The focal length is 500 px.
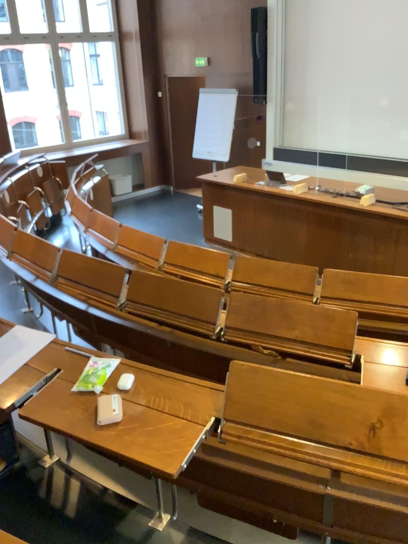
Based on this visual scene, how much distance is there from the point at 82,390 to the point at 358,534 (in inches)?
38.9

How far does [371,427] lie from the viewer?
124 centimetres

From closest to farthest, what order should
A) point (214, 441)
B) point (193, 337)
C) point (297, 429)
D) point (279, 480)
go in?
point (297, 429)
point (214, 441)
point (279, 480)
point (193, 337)

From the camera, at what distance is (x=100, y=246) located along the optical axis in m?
4.27

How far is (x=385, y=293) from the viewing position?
2764 mm

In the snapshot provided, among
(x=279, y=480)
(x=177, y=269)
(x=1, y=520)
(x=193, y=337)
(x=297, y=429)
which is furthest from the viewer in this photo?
(x=177, y=269)

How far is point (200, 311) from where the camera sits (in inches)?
91.8

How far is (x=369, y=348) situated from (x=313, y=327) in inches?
9.2

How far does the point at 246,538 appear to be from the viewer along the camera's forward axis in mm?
2173

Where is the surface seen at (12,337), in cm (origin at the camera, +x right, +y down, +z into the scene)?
(-73, 25, 190)

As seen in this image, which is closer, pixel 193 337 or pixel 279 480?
pixel 279 480

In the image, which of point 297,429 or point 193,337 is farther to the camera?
point 193,337

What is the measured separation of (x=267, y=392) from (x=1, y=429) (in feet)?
4.10

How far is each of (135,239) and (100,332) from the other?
2.87ft

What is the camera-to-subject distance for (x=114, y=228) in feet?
13.1

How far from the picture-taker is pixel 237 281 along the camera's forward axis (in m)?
3.11

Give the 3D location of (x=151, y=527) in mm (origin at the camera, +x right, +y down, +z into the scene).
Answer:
(-209, 1018, 1986)

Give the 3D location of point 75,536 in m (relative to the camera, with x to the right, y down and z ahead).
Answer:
(-0.50, 1.04, 1.95)

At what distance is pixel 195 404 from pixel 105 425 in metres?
0.27

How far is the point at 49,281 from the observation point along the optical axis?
3.08 metres

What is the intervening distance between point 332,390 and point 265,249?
74.9 inches

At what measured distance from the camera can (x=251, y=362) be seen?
7.09 ft

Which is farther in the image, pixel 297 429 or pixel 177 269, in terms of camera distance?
pixel 177 269
